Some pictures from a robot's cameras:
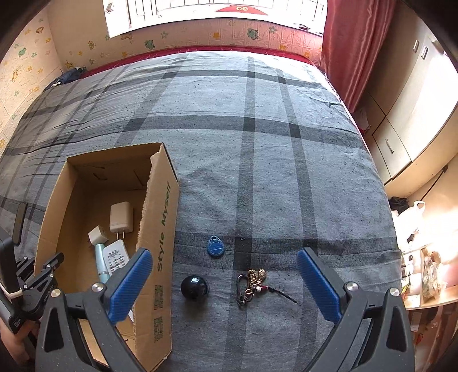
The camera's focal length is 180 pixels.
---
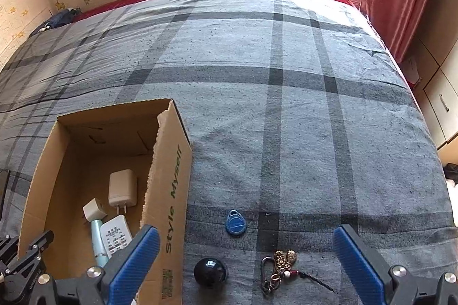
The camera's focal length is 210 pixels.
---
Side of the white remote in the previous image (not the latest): left.
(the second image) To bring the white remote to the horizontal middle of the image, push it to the right.
